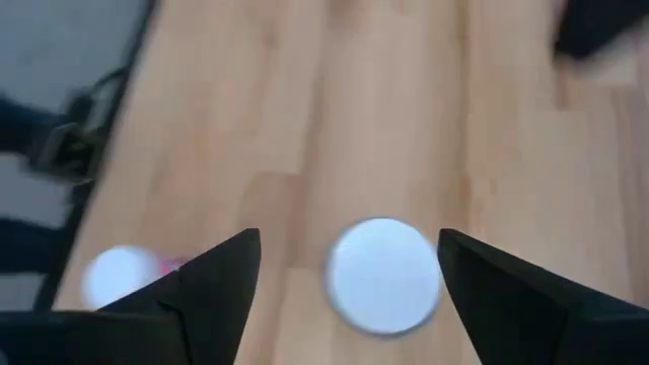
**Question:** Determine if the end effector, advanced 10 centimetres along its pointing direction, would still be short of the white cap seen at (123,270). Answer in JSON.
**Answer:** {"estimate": false}

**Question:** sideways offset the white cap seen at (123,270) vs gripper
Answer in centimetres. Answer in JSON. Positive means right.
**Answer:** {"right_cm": -13.3}

